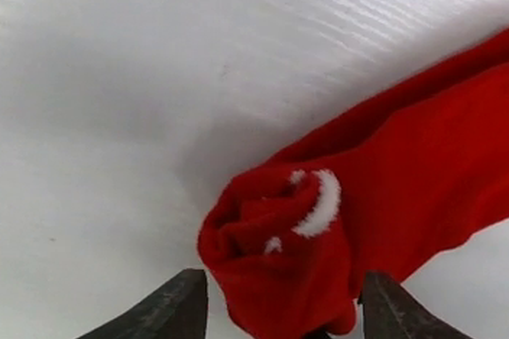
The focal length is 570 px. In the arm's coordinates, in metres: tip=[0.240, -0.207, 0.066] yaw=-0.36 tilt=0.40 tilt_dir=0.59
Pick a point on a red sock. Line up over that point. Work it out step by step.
Red sock: pixel (496, 131)
Where the gripper would land: (264, 223)
Error right in the image ≈ 0.086 m
Error up in the image ≈ 0.014 m
Image right, in the arm's axes = (cos(yaw), sin(yaw)) = (cos(-0.36), sin(-0.36)) = (0.936, -0.352)
Image up, in the arm's axes = (-sin(yaw), cos(yaw)) = (0.352, 0.936)
Move = error right × image right + error up × image up = 0.086 × (0.936, -0.352) + 0.014 × (0.352, 0.936) = (0.085, -0.017) m
New position = tip + move = (0.240, -0.207) + (0.085, -0.017) = (0.325, -0.224) m
Length of the move = √(0.085² + (-0.017)²) = 0.087 m
Lined up to begin with (within 0.02 m)? 0.087 ≥ 0.02, so no
